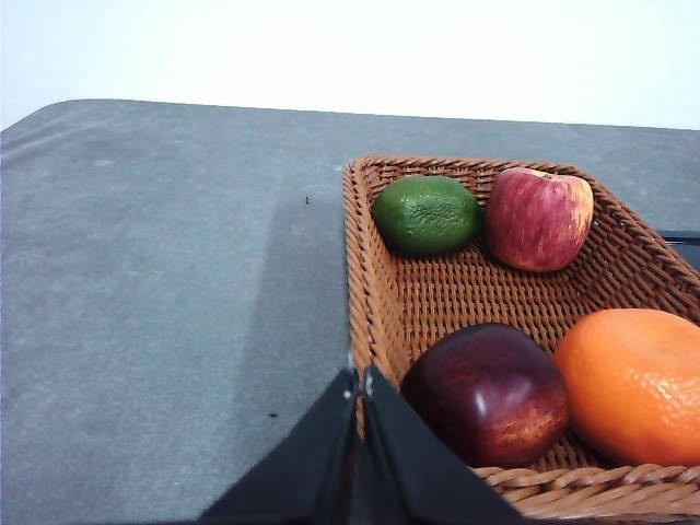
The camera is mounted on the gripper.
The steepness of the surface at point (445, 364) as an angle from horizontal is 38°.
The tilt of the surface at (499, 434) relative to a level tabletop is 54°.
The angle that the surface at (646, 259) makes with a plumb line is 24°.
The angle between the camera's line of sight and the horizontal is 33°.
